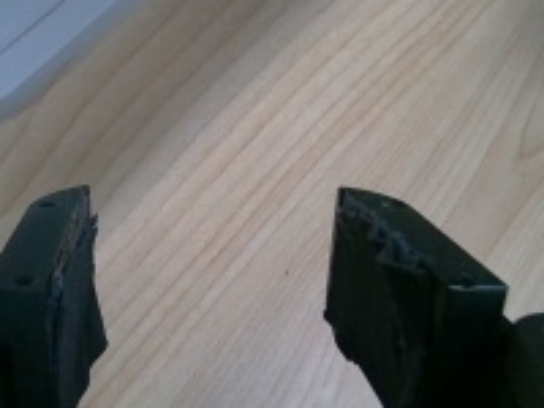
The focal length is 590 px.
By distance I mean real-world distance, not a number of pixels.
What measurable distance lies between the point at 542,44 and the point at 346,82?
98 millimetres

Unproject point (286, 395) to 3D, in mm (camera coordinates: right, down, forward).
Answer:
(4, 54, 167)

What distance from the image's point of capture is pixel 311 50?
204 millimetres

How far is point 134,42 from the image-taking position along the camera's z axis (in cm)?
17.4

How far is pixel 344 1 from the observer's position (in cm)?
21.7

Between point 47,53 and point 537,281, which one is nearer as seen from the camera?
point 47,53

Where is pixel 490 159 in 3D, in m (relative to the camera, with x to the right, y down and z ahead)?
(0.076, -0.016, 0.229)

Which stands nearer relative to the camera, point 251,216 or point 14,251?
point 14,251

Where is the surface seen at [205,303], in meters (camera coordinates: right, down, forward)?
(-0.019, 0.028, 0.163)

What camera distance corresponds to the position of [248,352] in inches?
6.51

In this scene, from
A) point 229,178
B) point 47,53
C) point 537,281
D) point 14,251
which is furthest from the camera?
point 537,281

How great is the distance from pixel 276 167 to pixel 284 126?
0.047 ft

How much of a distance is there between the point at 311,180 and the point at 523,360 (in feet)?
0.398

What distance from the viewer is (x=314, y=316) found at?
0.178 m

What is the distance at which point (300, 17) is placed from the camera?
206mm

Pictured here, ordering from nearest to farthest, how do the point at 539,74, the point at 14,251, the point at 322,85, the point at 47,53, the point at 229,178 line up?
the point at 14,251, the point at 47,53, the point at 229,178, the point at 322,85, the point at 539,74

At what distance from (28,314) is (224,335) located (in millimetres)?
98

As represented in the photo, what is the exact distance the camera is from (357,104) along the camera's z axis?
0.679 ft

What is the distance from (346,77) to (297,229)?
0.058 metres

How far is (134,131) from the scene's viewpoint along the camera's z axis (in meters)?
0.166

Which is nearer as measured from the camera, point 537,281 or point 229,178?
point 229,178

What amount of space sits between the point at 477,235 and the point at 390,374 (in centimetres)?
14.2

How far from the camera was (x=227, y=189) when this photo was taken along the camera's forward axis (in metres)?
0.175
